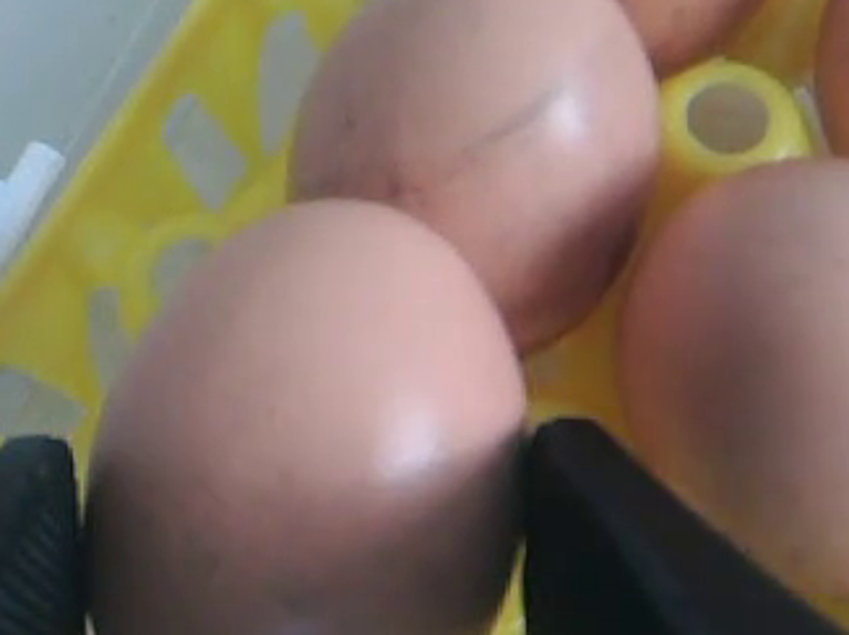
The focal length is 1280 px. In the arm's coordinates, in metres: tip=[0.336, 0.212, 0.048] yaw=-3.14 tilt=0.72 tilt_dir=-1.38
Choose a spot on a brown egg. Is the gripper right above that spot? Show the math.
Brown egg: pixel (306, 376)
Where the gripper would land: (299, 528)
Offset right in the image ≈ 0.003 m
Offset up in the image ≈ 0.011 m
Image right, in the arm's axes = (cos(yaw), sin(yaw)) = (cos(-3.14), sin(-3.14)) = (-1.000, -0.002)
Image up, in the arm's axes = (-sin(yaw), cos(yaw)) = (0.002, -1.000)
Move = offset right × image right + offset up × image up = 0.003 × (-1.000, -0.002) + 0.011 × (0.002, -1.000) = (-0.003, -0.011) m
Target = tip + move = (0.336, 0.212) + (-0.003, -0.011) = (0.333, 0.201) m
Distance to move = √((-0.003)² + (-0.011)²) = 0.011 m
Lined up (within 0.02 m)? 0.011 < 0.02, so yes
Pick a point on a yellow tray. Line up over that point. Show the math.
Yellow tray: pixel (139, 279)
Where the gripper would land: (299, 528)
Offset right in the image ≈ -0.024 m
Offset up in the image ≈ 0.032 m
Image right, in the arm's axes = (cos(yaw), sin(yaw)) = (cos(-3.14), sin(-3.14)) = (-1.000, -0.002)
Image up, in the arm's axes = (-sin(yaw), cos(yaw)) = (0.002, -1.000)
Move = offset right × image right + offset up × image up = -0.024 × (-1.000, -0.002) + 0.032 × (0.002, -1.000) = (0.024, -0.032) m
Target = tip + move = (0.336, 0.212) + (0.024, -0.032) = (0.360, 0.180) m
Distance to move = √(0.024² + (-0.032)²) = 0.040 m
Lined up before the move (within 0.02 m)? 0.040 ≥ 0.02, so no
